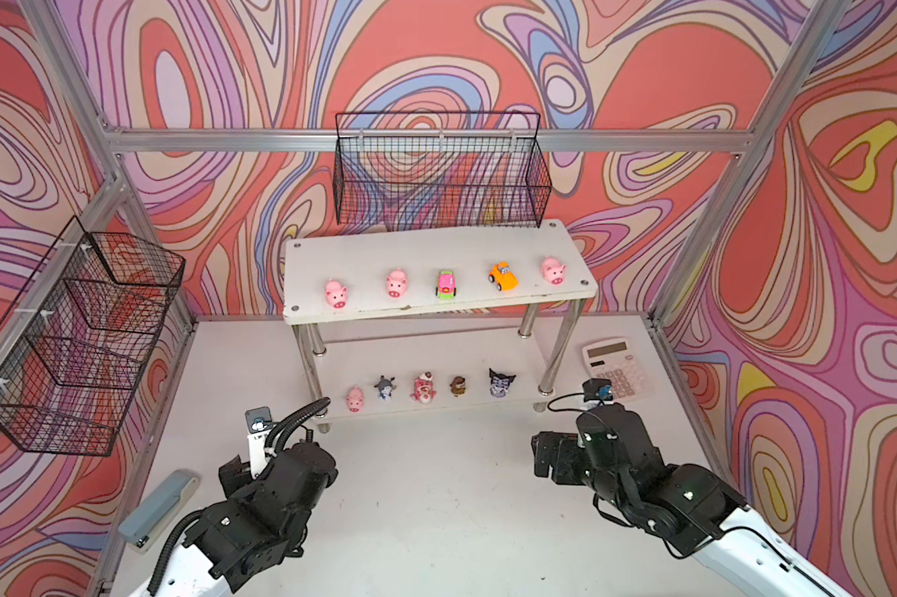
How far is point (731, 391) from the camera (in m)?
1.00
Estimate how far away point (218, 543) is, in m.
0.51
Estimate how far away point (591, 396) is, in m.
0.66
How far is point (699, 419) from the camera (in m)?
1.10
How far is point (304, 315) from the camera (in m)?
0.75
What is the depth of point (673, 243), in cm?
111.7
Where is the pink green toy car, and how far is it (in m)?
(445, 289), 0.749 m
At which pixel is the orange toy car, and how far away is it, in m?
(505, 281), 0.775 m
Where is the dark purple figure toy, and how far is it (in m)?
(500, 382), 0.962 m
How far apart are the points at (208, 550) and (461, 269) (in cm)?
55.3
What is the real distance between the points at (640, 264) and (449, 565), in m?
0.82
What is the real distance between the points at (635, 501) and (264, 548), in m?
0.40
